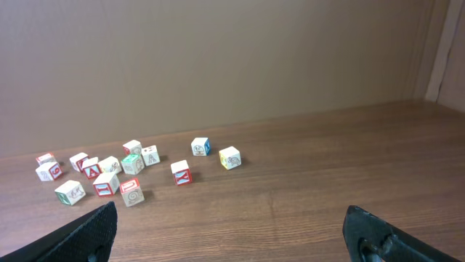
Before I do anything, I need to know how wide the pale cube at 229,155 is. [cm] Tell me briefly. Width-wise, the pale cube at 229,155 comes in at 3.9 centimetres.
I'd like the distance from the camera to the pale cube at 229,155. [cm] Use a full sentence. The photo places the pale cube at 229,155 at a depth of 45.0 centimetres.
